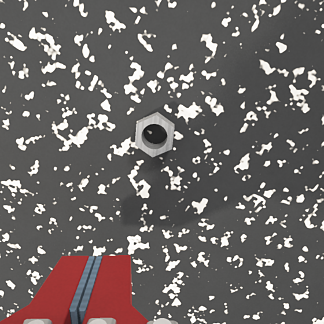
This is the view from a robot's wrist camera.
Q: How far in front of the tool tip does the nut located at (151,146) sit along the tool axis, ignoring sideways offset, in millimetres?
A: 14 millimetres
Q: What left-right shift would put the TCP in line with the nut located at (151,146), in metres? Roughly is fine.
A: 0.02 metres right
